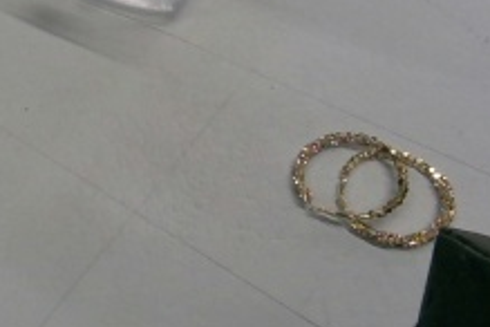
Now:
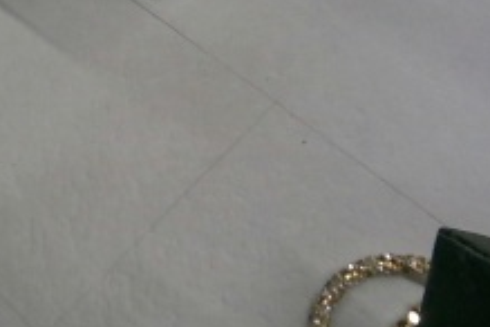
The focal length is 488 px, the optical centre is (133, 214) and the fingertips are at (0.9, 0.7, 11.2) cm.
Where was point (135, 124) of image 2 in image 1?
[169, 92]
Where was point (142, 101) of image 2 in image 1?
[171, 80]
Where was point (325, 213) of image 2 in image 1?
[291, 121]
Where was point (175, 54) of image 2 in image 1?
[186, 53]
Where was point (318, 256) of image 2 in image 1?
[291, 144]
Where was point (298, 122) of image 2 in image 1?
[267, 78]
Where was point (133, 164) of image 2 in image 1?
[172, 112]
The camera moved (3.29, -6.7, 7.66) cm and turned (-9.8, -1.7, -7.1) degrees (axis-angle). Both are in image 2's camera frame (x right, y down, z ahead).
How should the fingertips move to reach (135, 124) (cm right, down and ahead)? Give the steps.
Match in image 1: (169, 92)
Lens distortion: small
With the camera's turn undone = (169, 92) rotated by (9.8, 1.7, 7.1) degrees = (207, 5)
Shift in y = 5 − 124 = -119 px
Pixels from centre = 5 − 214 = -209 px
Depth = (focal length × move down − pixels from centre × move ahead) / shift = (488 × (-6.7) − (-209) × 7.66) / (-119) = (-3269.6 − (-1600.94)) / (-119) = -1668.66 / (-119) = 14.0 cm
Right of the camera = (x − centre x) × depth / focal length = (135 − 133) × 14.0 / 488 = 0.1 cm
Down from the camera = (y − centre y) × depth / focal length = (124 − 214) × 14.0 / 488 = -2.6 cm
Offset = (right, down, depth) − fingertips = (0.1, -2.6, 14.0) − (0.9, 0.7, 11.2) = (-0.8, -3.3, 2.8) cm
Would the fingertips close on that exact spot? no
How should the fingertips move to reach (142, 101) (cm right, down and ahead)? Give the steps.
Match in image 1: (171, 80)
Lens distortion: small
With the camera's turn undone = (171, 80) rotated by (9.8, 1.7, 7.1) degrees = (211, -8)
Shift in y = -8 − 101 = -109 px
Pixels from centre = -8 − 214 = -222 px
Depth = (focal length × move down − pixels from centre × move ahead) / shift = (488 × (-6.7) − (-222) × 7.66) / (-109) = (-3269.6 − (-1700.52)) / (-109) = -1569.08 / (-109) = 14.4 cm
Right of the camera = (x − centre x) × depth / focal length = (142 − 133) × 14.4 / 488 = 0.3 cm
Down from the camera = (y − centre y) × depth / focal length = (101 − 214) × 14.4 / 488 = -3.3 cm
Offset = (right, down, depth) − fingertips = (0.3, -3.3, 14.4) − (0.9, 0.7, 11.2) = (-0.6, -4.0, 3.2) cm
Would the fingertips close on that exact spot? no
